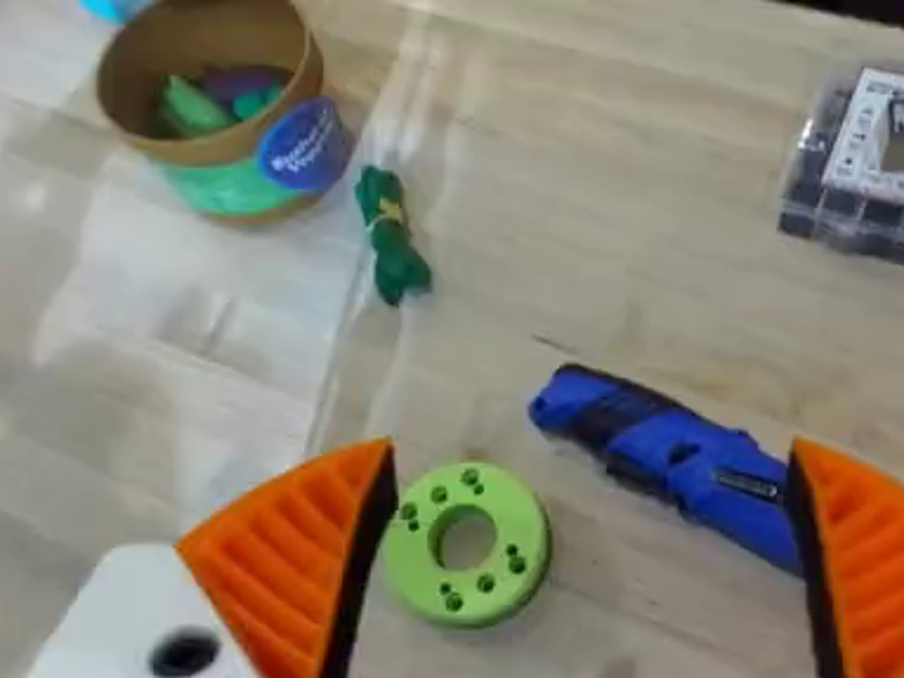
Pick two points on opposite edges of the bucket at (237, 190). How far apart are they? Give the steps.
Real span ≈ 13.5 cm
Opposite edges: (102, 111), (331, 111)
Apparent span = 331 - 102 = 229 px
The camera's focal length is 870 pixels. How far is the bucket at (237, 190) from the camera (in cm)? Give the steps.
Distance from the camera = focal length · real span / apparent span = 870 · 13.5 / 229 = 51.3 cm
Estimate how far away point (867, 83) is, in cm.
51.5
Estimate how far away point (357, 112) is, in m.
0.61
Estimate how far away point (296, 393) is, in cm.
52.7
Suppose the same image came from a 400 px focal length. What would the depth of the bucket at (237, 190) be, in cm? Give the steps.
Distance from the camera = focal length · real span / apparent span = 400 · 13.5 / 229 = 23.6 cm
